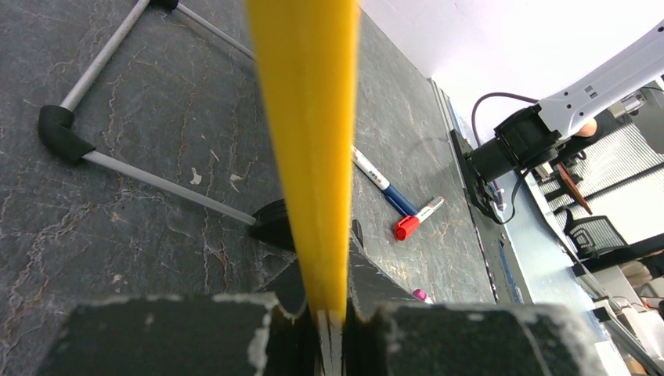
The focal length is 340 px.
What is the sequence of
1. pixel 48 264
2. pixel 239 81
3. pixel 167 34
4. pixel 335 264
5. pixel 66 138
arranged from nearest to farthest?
pixel 335 264, pixel 48 264, pixel 66 138, pixel 167 34, pixel 239 81

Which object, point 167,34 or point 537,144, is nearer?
point 167,34

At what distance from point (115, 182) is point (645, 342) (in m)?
1.156

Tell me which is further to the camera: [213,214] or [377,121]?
[377,121]

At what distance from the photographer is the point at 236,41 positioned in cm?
27.6

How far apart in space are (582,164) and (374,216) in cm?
436.4

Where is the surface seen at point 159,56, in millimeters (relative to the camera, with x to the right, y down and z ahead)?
(-109, -82, 206)

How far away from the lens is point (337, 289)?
66mm

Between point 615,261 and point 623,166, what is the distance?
103.6 cm

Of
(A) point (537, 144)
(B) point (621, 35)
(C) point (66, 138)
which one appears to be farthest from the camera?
(B) point (621, 35)

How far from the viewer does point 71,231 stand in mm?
128

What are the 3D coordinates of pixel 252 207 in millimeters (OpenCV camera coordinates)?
(-50, 10, 199)

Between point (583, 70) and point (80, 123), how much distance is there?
976 mm

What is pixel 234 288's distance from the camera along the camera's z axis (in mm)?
164

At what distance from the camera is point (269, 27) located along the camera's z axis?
3.7 centimetres

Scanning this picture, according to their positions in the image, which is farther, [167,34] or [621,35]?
[621,35]

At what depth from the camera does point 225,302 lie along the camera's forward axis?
0.037 m

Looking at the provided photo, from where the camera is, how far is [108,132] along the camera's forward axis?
158 mm

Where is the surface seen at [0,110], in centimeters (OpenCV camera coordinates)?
(-13.1, -3.1, 13.1)

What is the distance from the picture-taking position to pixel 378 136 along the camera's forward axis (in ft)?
1.274

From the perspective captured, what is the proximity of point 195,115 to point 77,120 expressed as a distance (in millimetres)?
63

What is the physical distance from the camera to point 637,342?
79.2cm

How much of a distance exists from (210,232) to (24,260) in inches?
2.76
